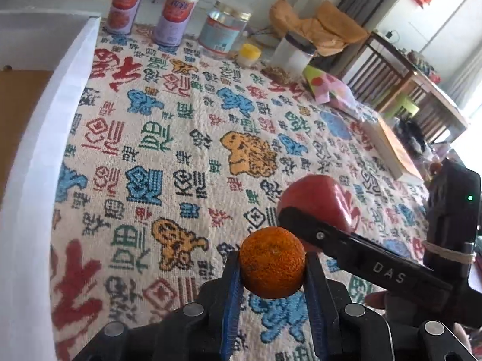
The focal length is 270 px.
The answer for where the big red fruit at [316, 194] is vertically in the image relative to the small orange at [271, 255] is up.
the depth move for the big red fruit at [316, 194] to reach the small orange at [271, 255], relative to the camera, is closer
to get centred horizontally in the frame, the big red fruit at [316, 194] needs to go left.
